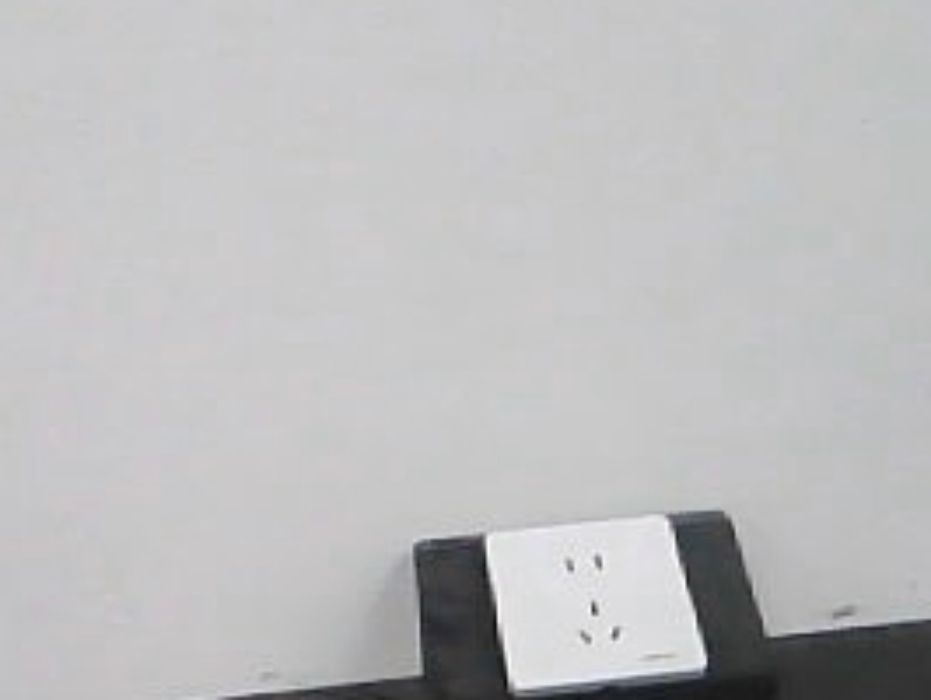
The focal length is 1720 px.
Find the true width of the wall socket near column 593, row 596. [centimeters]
approximately 8.4 centimeters

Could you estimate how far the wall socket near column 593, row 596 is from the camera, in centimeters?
approximately 76.2 centimeters

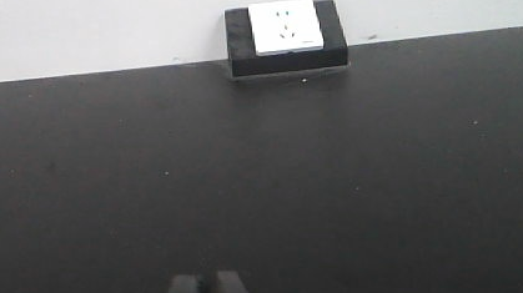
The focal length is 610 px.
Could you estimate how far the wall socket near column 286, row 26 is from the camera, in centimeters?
approximately 79.9 centimeters

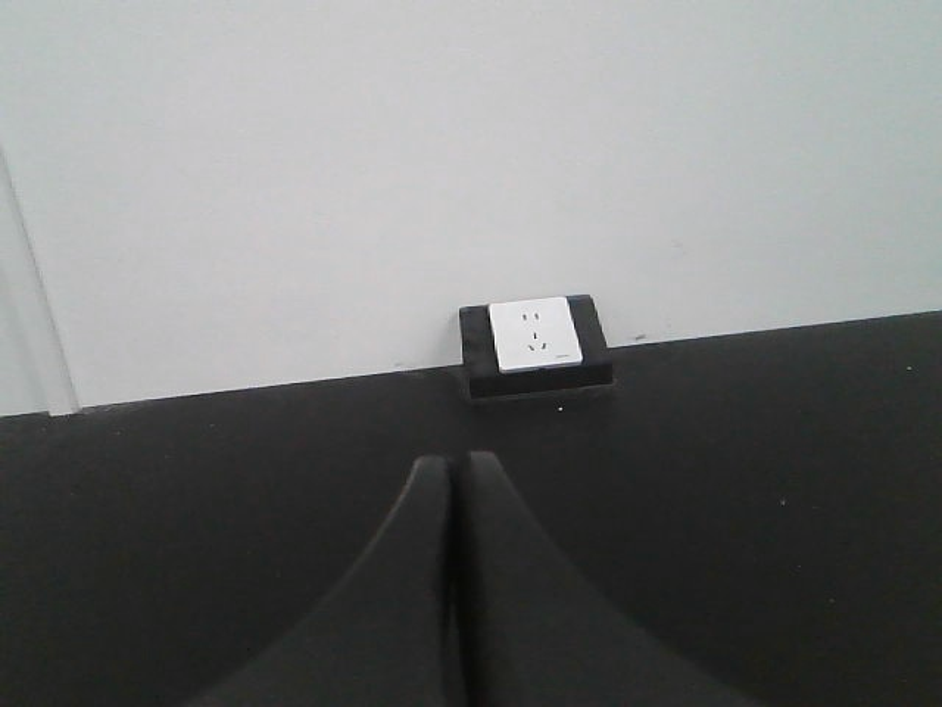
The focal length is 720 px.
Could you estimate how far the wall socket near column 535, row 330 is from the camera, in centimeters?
approximately 76.3 centimeters

